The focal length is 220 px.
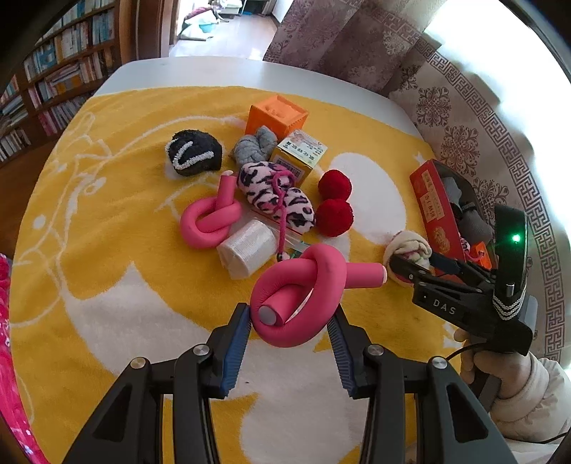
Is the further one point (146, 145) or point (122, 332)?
point (146, 145)

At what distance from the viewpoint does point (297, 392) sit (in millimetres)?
172

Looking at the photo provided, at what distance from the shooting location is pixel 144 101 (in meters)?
0.227

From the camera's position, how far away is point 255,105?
0.701 ft

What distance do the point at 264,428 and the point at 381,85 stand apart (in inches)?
30.14

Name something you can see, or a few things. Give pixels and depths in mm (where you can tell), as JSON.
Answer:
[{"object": "small printed cardboard box", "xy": [298, 156], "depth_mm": 209}, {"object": "knotted pink foam tube", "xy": [303, 296]}, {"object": "pink-and-black leopard-print plush sock", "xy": [273, 196], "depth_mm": 193}, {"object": "orange plastic cube", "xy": [277, 115], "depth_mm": 223}, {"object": "yellow-and-white fleece blanket", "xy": [107, 250], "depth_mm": 159}, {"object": "grey rolled sock", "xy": [254, 144], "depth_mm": 217}]

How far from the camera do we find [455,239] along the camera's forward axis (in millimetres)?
250

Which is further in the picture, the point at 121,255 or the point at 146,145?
the point at 146,145

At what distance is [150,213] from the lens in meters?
0.185

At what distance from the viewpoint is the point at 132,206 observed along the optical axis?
0.590 feet

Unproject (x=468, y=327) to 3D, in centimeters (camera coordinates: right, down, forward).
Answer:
(14.5, 6.1, 12.5)

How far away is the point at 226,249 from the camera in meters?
0.171

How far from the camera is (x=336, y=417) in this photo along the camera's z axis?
0.171m

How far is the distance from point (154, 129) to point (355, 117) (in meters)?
0.357

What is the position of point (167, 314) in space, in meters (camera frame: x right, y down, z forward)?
(-0.105, 0.055, 0.163)

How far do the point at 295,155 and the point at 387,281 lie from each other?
180 mm

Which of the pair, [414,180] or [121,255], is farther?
[414,180]

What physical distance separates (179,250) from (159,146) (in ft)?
0.462
